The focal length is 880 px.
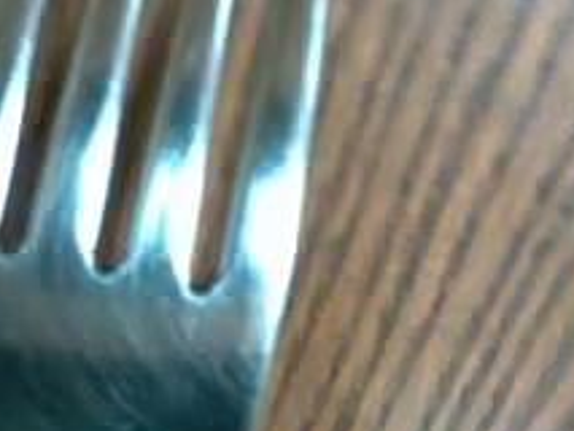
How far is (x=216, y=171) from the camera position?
7.1cm

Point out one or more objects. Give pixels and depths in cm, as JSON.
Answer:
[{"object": "fork", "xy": [90, 308], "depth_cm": 7.1}]

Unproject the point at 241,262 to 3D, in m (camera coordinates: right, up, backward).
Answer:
(-0.004, -0.004, -0.074)

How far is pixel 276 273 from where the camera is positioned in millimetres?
76

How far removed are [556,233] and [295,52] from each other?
0.093 feet

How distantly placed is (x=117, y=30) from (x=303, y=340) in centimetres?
3.2

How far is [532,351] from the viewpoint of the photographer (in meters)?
0.085

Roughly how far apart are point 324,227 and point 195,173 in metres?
0.013

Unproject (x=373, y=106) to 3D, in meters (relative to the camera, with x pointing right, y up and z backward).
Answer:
(0.006, 0.008, -0.073)

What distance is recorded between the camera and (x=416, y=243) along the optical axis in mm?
78

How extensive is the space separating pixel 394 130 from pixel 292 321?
1.9 cm

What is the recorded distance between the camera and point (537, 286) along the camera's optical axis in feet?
0.269

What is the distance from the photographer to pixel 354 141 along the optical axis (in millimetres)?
74

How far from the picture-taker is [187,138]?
6.9 centimetres

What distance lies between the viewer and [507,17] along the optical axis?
72 millimetres
